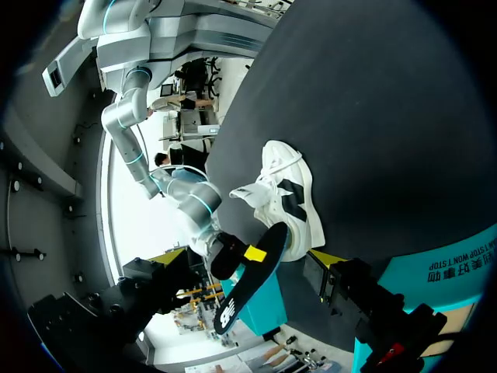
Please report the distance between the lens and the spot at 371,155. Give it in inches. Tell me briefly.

Roughly 8.4 inches.

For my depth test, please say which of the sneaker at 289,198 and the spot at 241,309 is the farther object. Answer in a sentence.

The more distant is the sneaker at 289,198.

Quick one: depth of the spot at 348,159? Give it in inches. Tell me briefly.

10.1 inches, roughly.

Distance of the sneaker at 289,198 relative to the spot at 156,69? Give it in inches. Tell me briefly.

About 30.7 inches apart.

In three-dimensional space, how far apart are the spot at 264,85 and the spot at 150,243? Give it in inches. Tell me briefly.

128.8 inches

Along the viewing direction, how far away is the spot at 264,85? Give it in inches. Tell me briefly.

About 17.2 inches.

